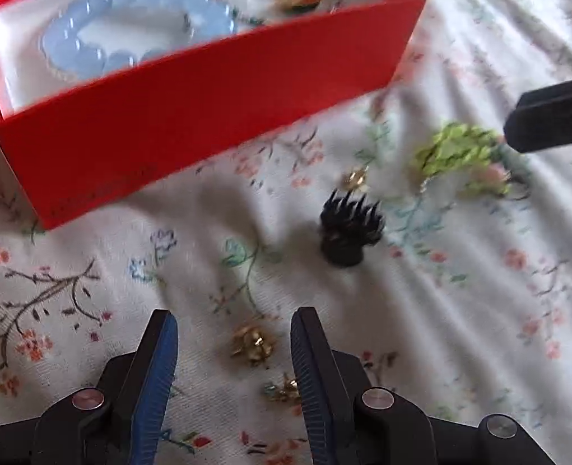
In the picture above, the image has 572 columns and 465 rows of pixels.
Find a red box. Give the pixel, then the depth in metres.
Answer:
(182, 121), 0.127 metres

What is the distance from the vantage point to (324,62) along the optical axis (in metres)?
0.148

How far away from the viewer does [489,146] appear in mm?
187

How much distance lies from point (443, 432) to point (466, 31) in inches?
10.16

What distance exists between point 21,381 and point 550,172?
26.1 centimetres

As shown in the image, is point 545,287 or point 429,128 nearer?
point 545,287

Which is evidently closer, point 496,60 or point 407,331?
point 407,331

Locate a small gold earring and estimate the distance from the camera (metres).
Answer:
(355, 177), 0.165 metres

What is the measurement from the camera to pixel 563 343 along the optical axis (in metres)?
0.147

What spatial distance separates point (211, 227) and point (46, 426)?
0.091 metres

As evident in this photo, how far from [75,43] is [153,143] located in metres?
0.050

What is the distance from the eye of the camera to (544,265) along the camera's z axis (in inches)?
6.45

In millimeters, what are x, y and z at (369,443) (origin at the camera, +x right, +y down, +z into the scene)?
(17, 42, 71)

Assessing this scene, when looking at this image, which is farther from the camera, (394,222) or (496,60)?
(496,60)

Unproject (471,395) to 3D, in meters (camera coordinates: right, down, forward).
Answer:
(0.069, 0.060, 0.129)

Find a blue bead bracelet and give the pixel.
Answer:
(125, 26)

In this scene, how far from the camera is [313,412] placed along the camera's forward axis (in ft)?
0.271

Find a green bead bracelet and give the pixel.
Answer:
(457,155)

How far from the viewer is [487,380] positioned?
132 millimetres

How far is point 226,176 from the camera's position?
14.9cm

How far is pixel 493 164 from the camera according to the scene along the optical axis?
0.614 feet
